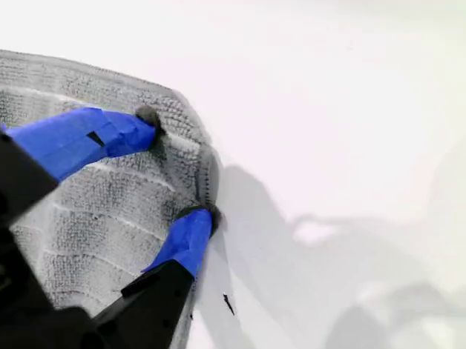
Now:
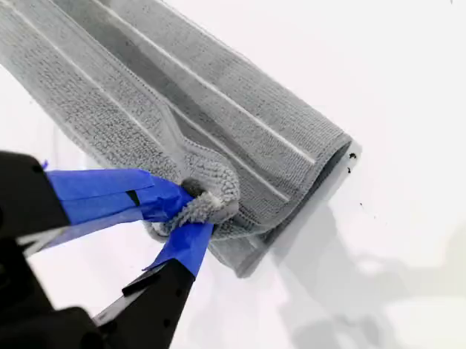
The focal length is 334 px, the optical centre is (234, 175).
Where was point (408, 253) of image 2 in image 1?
out of view
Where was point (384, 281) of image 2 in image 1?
out of view
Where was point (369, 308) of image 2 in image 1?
out of view
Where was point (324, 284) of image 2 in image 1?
out of view
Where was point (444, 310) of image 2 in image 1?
out of view
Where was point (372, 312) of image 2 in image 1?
out of view
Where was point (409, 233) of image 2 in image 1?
out of view
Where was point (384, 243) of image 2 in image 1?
out of view
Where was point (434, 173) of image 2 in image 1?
out of view
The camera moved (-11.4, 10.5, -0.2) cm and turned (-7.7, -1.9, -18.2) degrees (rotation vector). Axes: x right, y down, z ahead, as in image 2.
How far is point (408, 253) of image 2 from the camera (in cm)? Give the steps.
Same point in image 1: out of view, so can't triangulate
Estimated depth ≈ 17.8 cm
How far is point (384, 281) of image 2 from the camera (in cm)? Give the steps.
Same point in image 1: out of view, so can't triangulate
Estimated depth ≈ 18.9 cm
